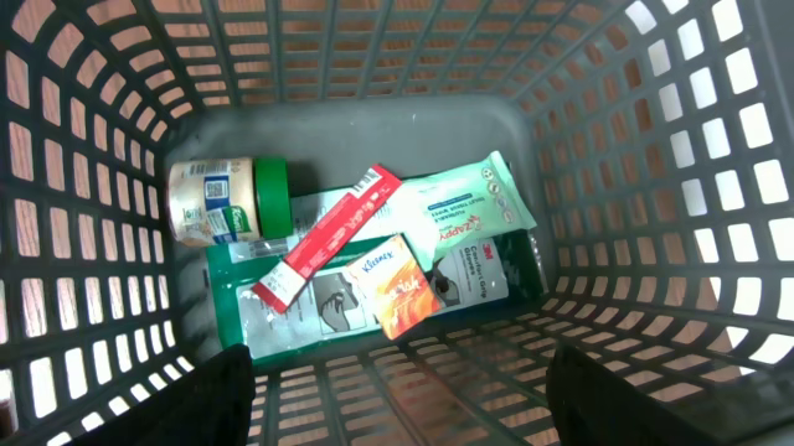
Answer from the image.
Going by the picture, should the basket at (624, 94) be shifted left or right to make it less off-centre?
left
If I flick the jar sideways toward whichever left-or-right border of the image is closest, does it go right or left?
left
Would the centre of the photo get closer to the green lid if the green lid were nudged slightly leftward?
no
